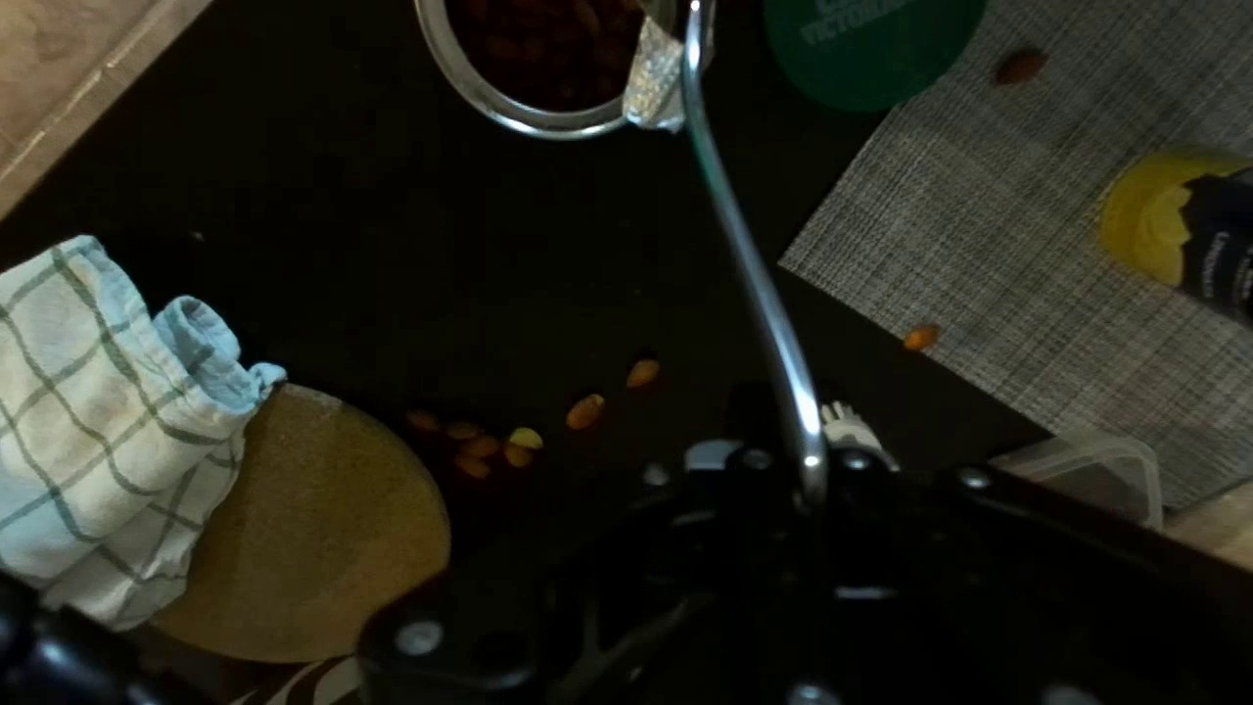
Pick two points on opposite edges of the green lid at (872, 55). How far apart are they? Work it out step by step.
Real span ≈ 7.4 cm
Edge pixels: (775, 55), (958, 55)
Apparent span = 958 − 775 = 183 px
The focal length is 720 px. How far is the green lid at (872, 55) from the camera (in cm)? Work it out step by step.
Distance from the camera = focal length × real span / apparent span = 720 × 7.4 / 183 = 29.1 cm
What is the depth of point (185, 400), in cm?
29.2
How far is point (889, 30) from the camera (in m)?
0.283
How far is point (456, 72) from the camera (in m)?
0.228
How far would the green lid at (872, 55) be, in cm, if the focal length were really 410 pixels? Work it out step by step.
Distance from the camera = focal length × real span / apparent span = 410 × 7.4 / 183 = 16.6 cm
